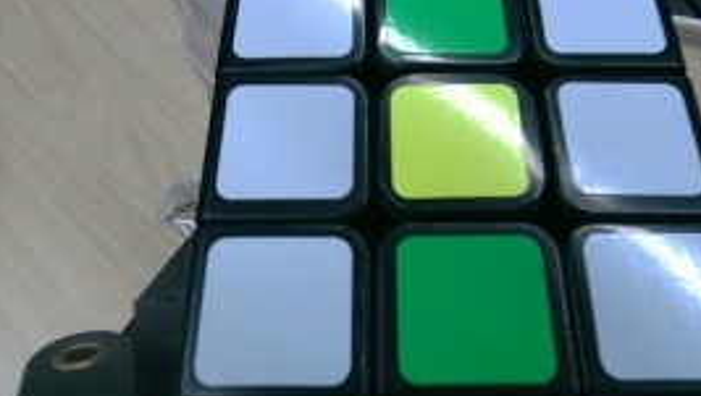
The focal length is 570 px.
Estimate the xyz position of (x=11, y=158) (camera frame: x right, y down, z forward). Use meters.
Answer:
(-0.217, -0.025, 0.377)

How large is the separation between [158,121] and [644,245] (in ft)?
1.191

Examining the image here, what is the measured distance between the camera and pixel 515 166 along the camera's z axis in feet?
0.247

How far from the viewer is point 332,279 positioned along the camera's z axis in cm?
7.0

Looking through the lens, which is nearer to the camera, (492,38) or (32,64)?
(492,38)

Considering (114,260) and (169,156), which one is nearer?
(114,260)

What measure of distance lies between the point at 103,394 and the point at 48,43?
0.430m

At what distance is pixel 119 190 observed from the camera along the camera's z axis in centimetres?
36.3

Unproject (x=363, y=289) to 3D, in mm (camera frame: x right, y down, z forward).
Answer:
(2, 11, 70)

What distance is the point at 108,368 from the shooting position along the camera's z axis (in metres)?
0.068

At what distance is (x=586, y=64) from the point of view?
8.1 cm

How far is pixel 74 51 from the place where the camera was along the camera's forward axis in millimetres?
421

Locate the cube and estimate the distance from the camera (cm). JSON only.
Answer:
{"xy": [455, 171], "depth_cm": 7.6}

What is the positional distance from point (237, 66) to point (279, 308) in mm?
37

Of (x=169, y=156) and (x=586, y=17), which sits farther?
(x=169, y=156)

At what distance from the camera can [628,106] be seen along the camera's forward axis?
7.8cm

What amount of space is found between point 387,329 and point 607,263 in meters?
0.028

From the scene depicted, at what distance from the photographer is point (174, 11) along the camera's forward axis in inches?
17.25
